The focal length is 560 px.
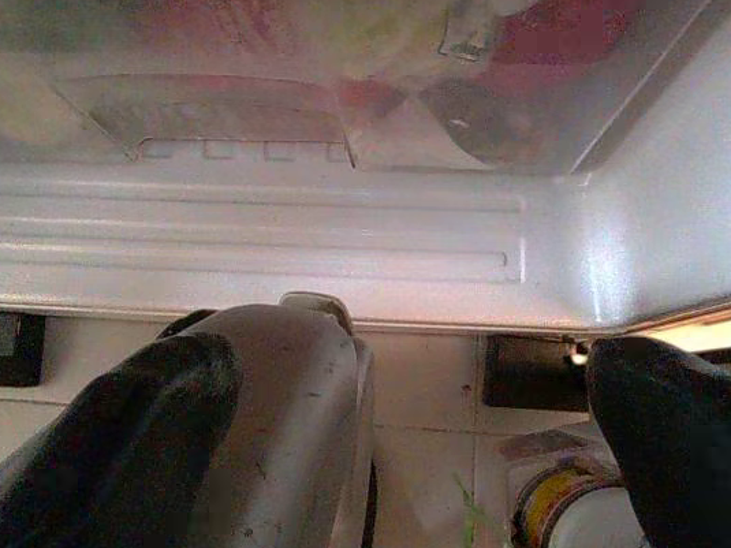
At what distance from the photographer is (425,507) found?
0.542 metres

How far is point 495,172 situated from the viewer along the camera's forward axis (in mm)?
416

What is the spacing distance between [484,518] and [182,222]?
39.4 centimetres

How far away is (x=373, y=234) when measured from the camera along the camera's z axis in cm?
43.0

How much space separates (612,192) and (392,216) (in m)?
0.158

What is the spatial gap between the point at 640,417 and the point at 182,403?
69 millimetres

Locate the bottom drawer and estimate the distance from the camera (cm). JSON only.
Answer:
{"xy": [263, 227], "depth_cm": 43.5}

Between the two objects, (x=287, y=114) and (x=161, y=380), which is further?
(x=287, y=114)

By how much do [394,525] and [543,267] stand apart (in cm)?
30.4

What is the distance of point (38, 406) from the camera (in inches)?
21.11

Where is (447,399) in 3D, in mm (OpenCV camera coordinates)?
(79, 121, 530)

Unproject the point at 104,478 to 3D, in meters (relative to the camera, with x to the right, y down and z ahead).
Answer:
(-0.029, 0.023, 0.062)

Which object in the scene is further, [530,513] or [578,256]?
[578,256]

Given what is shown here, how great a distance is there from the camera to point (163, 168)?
0.427 meters

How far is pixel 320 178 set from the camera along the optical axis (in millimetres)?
423

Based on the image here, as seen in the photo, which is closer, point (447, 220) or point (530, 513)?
point (530, 513)

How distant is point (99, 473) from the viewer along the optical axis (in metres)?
0.062

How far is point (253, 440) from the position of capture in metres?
0.115
